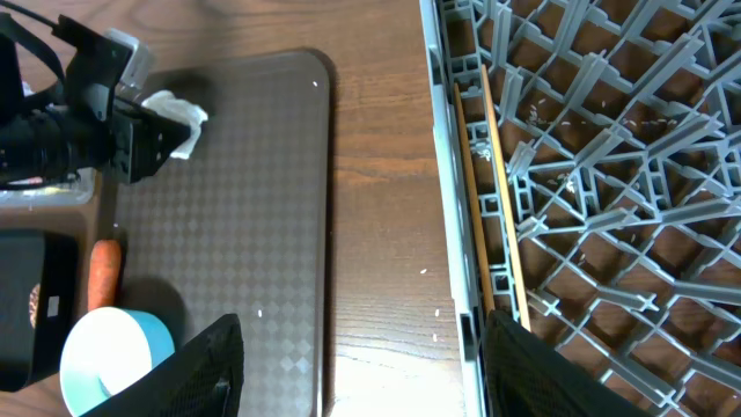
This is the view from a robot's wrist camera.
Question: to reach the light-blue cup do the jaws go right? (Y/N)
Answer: N.

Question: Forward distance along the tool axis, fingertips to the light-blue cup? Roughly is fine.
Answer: 24 cm.

